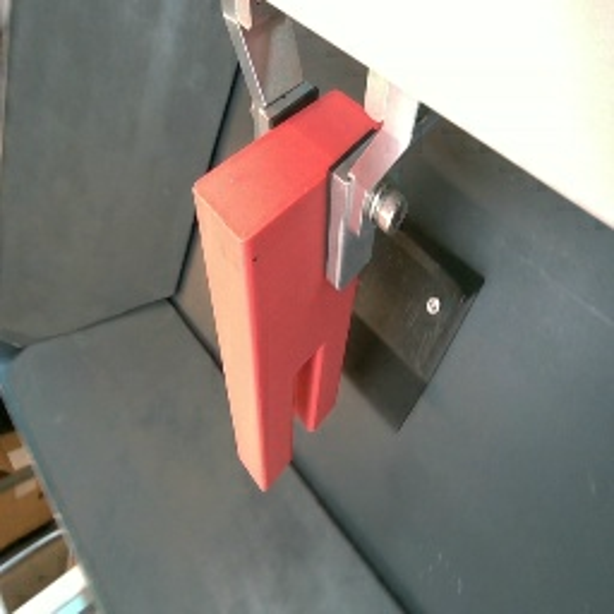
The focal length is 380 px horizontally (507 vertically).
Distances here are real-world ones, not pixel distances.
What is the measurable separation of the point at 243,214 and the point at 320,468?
1.039ft

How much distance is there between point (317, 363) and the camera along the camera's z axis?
0.187 metres

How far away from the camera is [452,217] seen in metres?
0.289

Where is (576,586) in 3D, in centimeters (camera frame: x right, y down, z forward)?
(20.0, 15.1, 26.8)

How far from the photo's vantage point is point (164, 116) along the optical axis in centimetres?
39.4

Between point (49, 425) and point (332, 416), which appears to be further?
point (49, 425)

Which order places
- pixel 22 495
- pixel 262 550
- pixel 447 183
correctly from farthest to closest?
pixel 22 495 > pixel 262 550 > pixel 447 183

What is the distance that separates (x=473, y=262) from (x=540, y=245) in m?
0.044

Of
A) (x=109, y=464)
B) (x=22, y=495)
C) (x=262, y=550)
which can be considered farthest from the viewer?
(x=22, y=495)

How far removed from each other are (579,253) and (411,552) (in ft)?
0.759

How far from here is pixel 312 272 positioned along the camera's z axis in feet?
0.443

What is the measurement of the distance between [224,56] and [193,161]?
0.090 meters

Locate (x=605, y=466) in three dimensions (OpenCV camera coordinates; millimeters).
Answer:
(207, 81, 251)

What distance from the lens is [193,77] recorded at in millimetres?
382

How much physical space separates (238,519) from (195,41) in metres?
0.364

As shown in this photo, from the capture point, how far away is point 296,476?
0.390 m

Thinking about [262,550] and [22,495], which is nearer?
[262,550]

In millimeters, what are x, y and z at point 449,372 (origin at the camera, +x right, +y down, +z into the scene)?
(121, 40, 303)

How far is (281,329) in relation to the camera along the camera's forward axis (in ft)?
0.459

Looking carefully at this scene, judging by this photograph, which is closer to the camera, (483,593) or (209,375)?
(483,593)

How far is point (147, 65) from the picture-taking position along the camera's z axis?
0.375m

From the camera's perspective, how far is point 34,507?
6.594ft

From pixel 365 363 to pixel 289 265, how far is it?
20.8 cm
